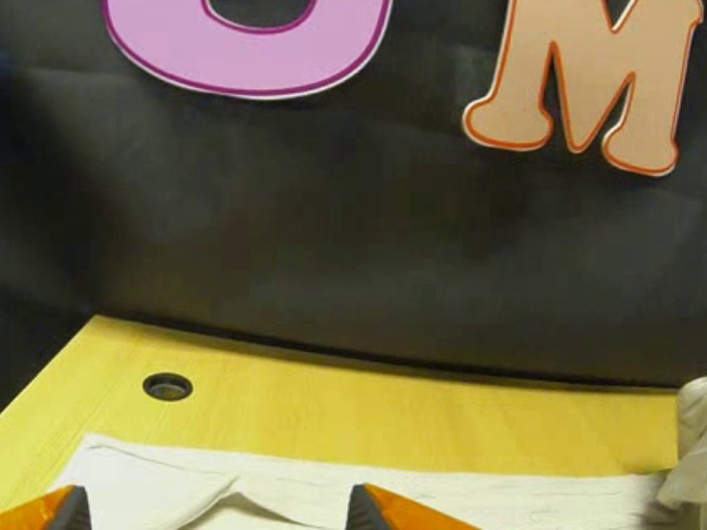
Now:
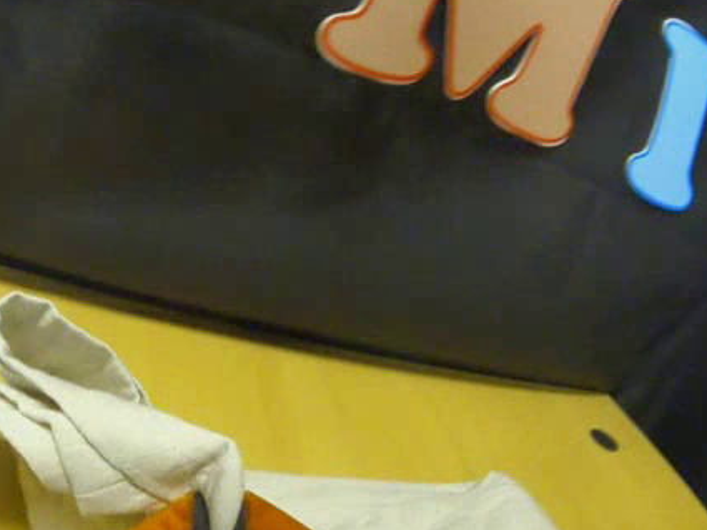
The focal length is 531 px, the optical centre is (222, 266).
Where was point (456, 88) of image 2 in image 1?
[576, 143]
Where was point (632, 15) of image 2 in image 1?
[706, 39]
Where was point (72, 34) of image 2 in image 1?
[266, 139]
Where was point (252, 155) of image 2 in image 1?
[425, 223]
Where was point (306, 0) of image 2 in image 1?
[445, 90]
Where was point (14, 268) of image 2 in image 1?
[227, 338]
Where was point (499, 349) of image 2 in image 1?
[645, 363]
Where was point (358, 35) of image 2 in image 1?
[493, 116]
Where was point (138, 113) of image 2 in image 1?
[330, 200]
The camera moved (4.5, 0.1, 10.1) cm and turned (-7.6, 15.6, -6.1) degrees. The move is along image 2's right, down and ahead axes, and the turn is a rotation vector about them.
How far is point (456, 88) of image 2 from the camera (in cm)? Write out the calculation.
In image 1: (576, 143)
Lens distortion: too large to triangulate
Depth by eye ≈ 41.0 cm
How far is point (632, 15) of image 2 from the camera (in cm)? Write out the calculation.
In image 1: (706, 39)
Lens distortion: too large to triangulate
Depth by eye ≈ 36.2 cm
